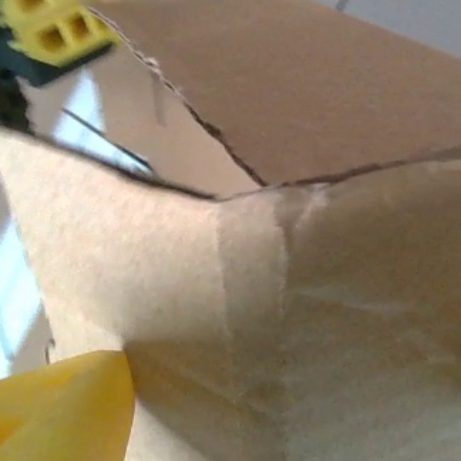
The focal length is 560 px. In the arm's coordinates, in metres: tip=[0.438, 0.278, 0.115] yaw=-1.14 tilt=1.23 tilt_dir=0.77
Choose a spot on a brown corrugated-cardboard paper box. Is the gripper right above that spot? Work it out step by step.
Brown corrugated-cardboard paper box: at (360, 215)
Going straight down, the gripper lands at: (307, 378)
Error right in the picture ≈ 0.032 m
Error up in the picture ≈ 0.007 m
Picture right, in the arm's axes = (cos(yaw), sin(yaw)) = (cos(-1.14), sin(-1.14)) = (0.418, -0.909)
Picture up, in the arm's axes = (-sin(yaw), cos(yaw)) = (0.909, 0.418)
Move = error right × picture right + error up × picture up = 0.032 × (0.418, -0.909) + 0.007 × (0.909, 0.418) = (0.020, -0.026) m
New position = tip + move = (0.438, 0.278) + (0.020, -0.026) = (0.458, 0.252) m
Distance to move = √(0.020² + (-0.026)²) = 0.033 m
Lined up (within 0.02 m)? 0.033 ≥ 0.02, so no
